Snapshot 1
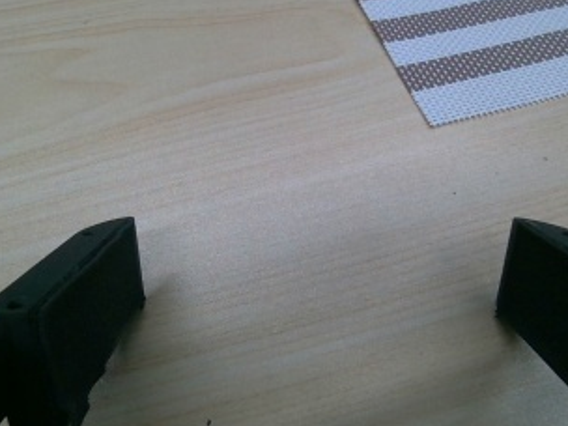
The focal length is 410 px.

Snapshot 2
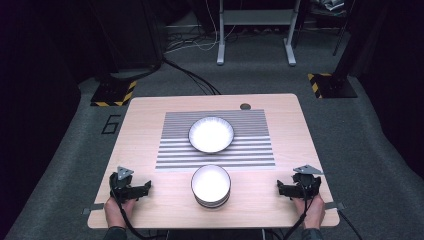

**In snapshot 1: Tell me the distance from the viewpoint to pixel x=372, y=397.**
88 mm

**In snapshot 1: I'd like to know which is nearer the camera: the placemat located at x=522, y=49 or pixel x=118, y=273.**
pixel x=118, y=273

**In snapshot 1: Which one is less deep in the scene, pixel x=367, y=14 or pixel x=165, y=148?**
pixel x=165, y=148

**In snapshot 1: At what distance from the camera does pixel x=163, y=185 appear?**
115 mm

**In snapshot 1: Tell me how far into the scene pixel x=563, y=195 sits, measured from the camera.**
111 mm

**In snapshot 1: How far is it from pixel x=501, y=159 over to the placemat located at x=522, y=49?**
49 mm

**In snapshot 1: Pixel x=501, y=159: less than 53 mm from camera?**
no

